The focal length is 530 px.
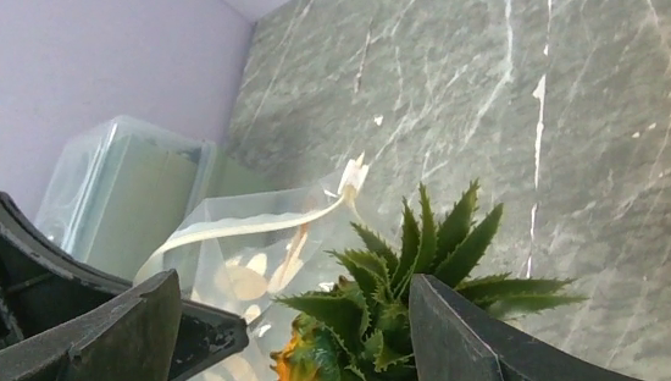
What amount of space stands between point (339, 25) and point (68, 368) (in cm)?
66.7

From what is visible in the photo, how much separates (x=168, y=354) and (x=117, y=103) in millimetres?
670

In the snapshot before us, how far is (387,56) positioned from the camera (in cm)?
60.3

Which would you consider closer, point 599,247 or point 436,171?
point 599,247

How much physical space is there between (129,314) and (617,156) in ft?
1.184

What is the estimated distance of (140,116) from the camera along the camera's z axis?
0.751 m

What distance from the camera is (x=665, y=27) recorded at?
1.267 feet

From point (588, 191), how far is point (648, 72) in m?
0.093

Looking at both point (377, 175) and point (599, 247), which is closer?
point (599, 247)

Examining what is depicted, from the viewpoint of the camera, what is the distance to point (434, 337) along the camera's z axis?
0.117 metres

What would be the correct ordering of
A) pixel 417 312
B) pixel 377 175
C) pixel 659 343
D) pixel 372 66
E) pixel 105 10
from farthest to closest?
1. pixel 105 10
2. pixel 372 66
3. pixel 377 175
4. pixel 659 343
5. pixel 417 312

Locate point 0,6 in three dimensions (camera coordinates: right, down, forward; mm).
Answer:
(-410, -224, 639)

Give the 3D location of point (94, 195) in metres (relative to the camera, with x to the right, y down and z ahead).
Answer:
(-0.230, 0.005, 0.496)

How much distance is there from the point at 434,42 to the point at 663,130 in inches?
9.99

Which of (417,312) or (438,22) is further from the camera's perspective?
(438,22)

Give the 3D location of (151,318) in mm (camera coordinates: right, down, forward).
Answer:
(-43, 30, 121)

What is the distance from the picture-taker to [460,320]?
10.3 cm

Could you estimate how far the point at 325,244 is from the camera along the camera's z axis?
0.232 meters

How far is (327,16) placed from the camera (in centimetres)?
73.0

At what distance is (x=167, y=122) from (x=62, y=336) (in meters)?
0.728

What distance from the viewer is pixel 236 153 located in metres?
0.771

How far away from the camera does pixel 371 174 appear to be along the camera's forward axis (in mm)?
548

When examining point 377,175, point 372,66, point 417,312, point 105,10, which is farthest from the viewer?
point 105,10
